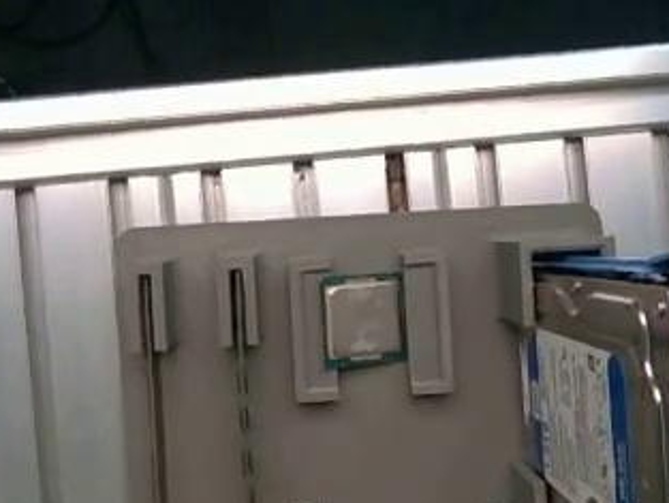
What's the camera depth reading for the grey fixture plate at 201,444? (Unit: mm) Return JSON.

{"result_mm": 356}

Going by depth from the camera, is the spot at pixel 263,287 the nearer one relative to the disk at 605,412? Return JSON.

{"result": false}

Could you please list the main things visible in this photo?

Processor chip, hard drive, grey fixture, pale slatted surface

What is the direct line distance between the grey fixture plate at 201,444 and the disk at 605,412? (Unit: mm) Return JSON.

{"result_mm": 172}

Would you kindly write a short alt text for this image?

A grey fixture with slots holds computer parts in front of a pale slatted surface.

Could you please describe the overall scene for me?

A grey fixture with raised holders and narrow slots stands out against a pale, slatted surface. A square processor chip sits between two of the holders, and a hard drive with a white and blue label is held at the right side. The area at the top of the photo is dark.

